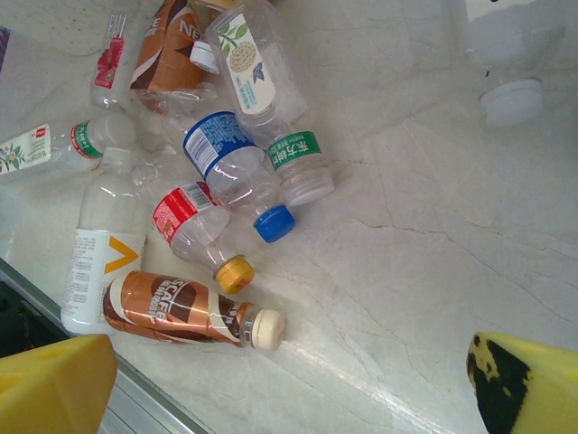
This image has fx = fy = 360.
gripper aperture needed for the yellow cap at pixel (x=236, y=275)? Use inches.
Roughly 1.1 inches

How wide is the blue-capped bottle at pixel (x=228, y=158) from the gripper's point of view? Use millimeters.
Roughly 49 millimeters

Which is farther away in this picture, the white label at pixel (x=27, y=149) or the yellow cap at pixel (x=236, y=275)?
The white label

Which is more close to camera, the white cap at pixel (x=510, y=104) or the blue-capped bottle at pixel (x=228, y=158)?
The white cap

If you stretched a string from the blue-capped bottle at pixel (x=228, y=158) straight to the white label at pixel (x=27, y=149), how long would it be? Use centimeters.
Roughly 28.2 centimeters

